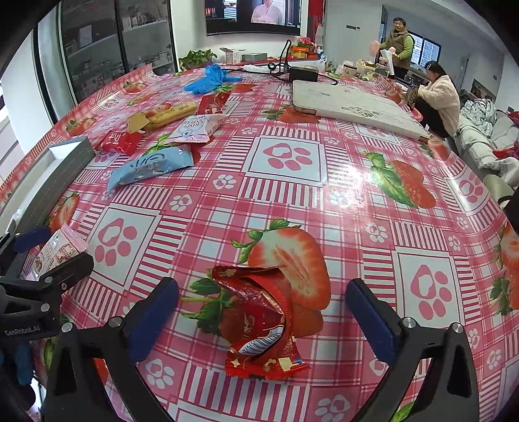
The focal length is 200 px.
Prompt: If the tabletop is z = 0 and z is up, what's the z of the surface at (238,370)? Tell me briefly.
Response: Its height is 2.5 centimetres.

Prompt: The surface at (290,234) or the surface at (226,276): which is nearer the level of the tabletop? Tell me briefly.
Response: It's the surface at (290,234).

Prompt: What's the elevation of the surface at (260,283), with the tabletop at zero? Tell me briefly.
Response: It's 2.9 centimetres up.

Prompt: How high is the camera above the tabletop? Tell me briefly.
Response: It's 11.4 centimetres up.

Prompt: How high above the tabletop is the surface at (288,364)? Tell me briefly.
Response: It's 1.9 centimetres up.

